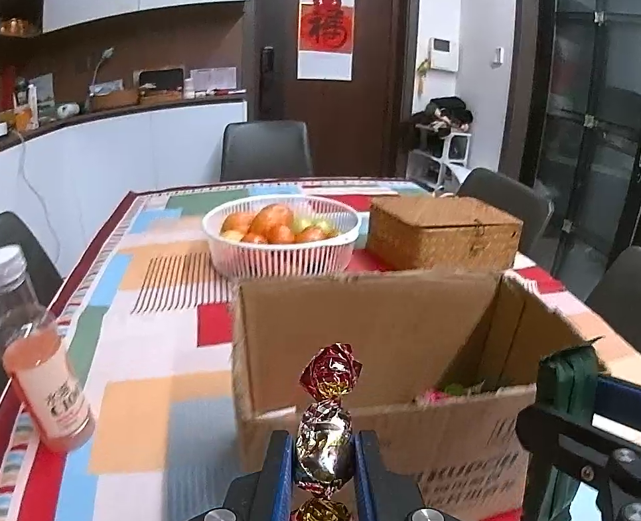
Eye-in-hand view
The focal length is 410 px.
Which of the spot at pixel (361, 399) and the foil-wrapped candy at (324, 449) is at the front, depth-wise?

the foil-wrapped candy at (324, 449)

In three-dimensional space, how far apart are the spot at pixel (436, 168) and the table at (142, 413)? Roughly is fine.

roughly 2.20m

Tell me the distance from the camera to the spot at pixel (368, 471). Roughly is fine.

roughly 0.09m

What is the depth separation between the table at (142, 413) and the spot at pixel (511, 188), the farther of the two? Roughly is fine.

roughly 0.56m

